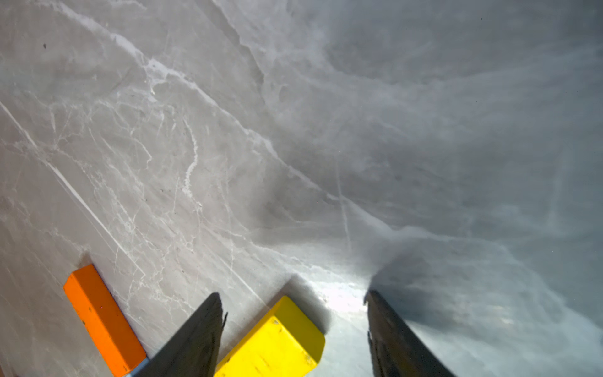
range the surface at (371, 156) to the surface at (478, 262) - 5.4 centimetres.
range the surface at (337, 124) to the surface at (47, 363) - 45.9 centimetres.
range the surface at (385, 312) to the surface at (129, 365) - 20.7 centimetres.
